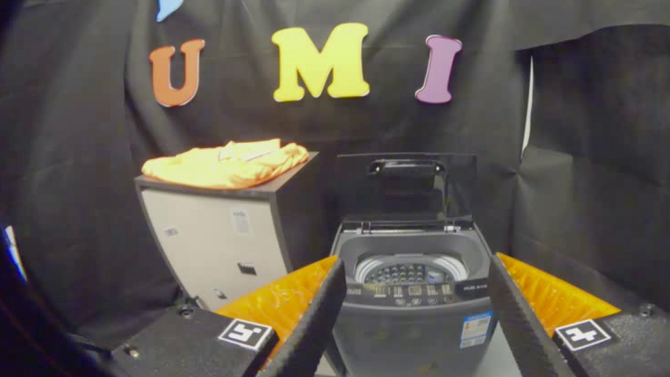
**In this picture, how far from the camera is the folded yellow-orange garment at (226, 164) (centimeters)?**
60.5cm

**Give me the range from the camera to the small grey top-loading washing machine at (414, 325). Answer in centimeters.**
54.4cm

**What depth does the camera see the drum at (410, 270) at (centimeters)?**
80.8cm

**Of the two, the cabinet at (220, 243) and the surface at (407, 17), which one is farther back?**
the surface at (407, 17)

